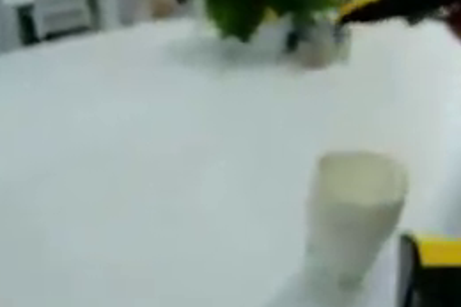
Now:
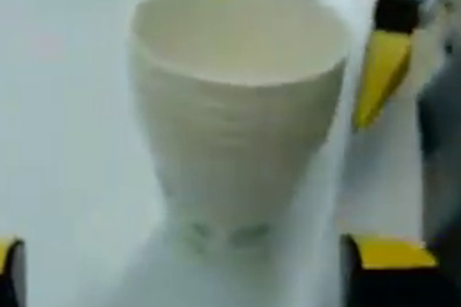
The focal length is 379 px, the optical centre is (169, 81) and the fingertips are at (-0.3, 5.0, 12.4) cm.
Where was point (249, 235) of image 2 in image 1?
[347, 282]
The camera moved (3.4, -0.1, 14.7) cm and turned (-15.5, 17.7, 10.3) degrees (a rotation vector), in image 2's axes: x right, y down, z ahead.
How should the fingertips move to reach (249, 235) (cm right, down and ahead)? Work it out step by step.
In image 1: (347, 282)
Lens distortion: too large to triangulate
Depth ≈ 14.3 cm
Right of the camera ≈ 3.2 cm
Down from the camera ≈ 6.3 cm
Offset = (right, down, depth) − fingertips = (3.2, 6.3, 14.3) − (-0.3, 5.0, 12.4) = (3.5, 1.3, 1.9) cm
If I closed now, would that point be between the fingertips? no
